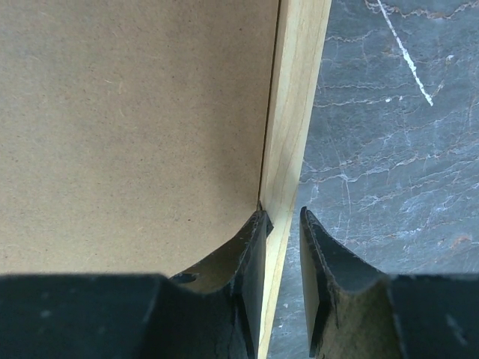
The gap from the gripper tips to the wood strip at 302,22 is around 8.2 centimetres.
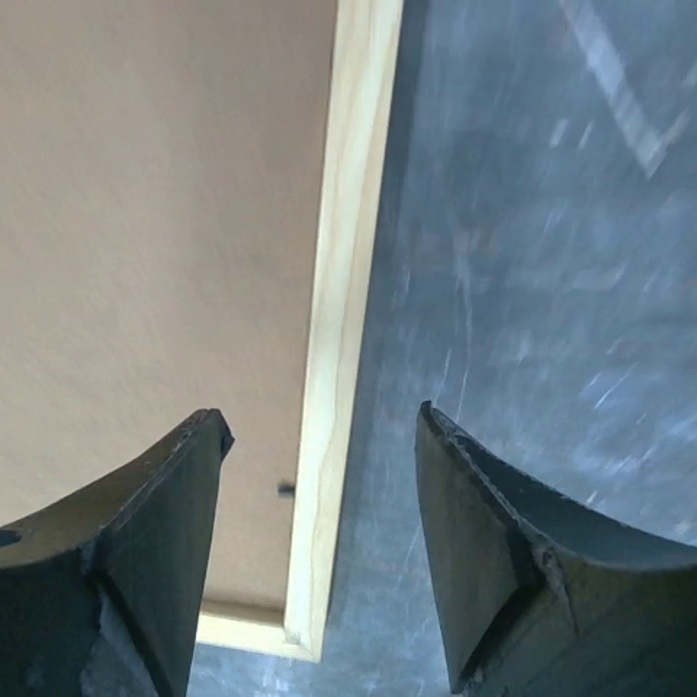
The gap from the gripper tips to the brown backing at 16,182 is around 11.7 centimetres.
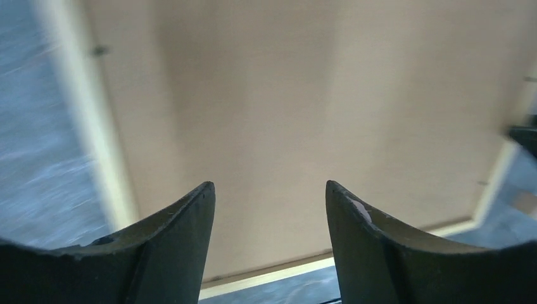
The gap from the gripper tips to the brown backing board at 278,95 is around 9.7 centimetres.
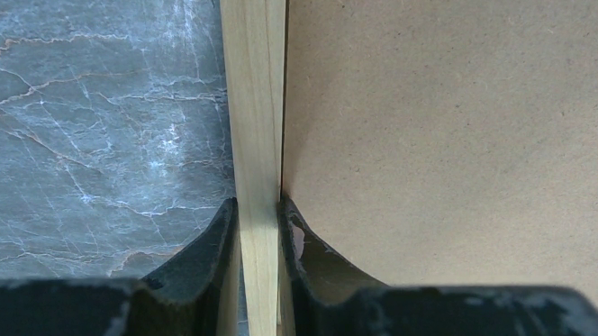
The gap from the gripper tips to the brown backing board at 461,160 is around 7.4 centimetres.
